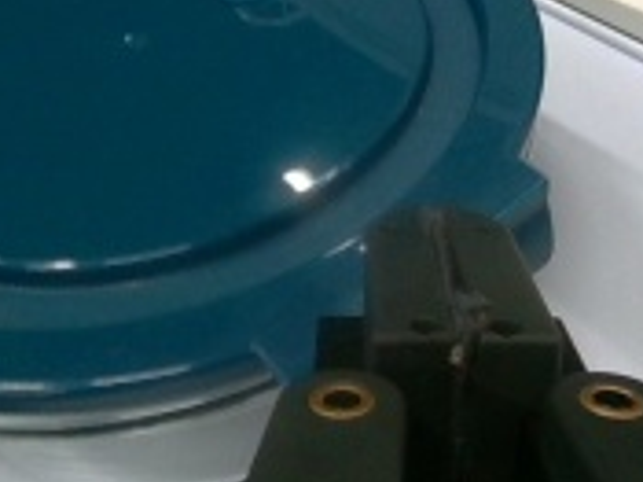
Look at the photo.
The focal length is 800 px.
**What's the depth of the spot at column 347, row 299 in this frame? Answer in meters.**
0.096

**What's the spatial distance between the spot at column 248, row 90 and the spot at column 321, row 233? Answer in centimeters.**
3.6

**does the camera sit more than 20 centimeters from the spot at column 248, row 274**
no

